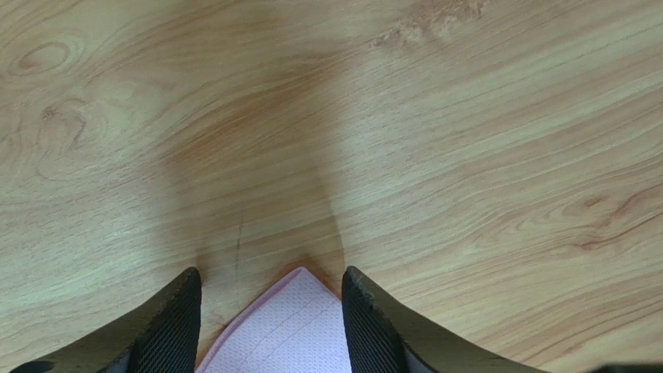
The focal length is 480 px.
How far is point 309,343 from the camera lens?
6.32 inches

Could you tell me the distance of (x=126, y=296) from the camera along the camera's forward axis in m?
0.144

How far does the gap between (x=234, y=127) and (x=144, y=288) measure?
59 millimetres

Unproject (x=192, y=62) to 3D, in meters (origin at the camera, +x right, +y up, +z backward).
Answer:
(-0.037, 0.032, -0.125)

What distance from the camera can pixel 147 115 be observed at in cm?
12.7

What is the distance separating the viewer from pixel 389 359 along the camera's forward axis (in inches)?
3.31

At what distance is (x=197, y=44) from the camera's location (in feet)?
0.405

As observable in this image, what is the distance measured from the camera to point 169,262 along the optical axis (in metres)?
0.142

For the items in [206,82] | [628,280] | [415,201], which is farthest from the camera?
[628,280]

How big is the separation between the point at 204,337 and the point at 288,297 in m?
0.031

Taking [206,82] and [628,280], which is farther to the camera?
[628,280]

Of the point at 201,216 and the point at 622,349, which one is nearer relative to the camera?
the point at 201,216

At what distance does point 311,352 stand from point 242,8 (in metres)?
0.110

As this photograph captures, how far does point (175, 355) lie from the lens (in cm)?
10.3

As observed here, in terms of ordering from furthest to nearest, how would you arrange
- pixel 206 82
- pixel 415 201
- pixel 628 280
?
pixel 628 280
pixel 415 201
pixel 206 82

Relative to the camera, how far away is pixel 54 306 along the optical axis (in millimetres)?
141

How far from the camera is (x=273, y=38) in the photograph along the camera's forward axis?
12.6 cm

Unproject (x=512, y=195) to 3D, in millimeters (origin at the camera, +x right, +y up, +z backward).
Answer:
(54, -3, -154)

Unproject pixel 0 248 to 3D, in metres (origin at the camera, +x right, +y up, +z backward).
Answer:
(-0.098, -0.018, -0.132)

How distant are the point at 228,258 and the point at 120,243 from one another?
1.28 inches

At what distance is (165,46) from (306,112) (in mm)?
41

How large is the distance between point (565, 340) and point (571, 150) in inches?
2.80
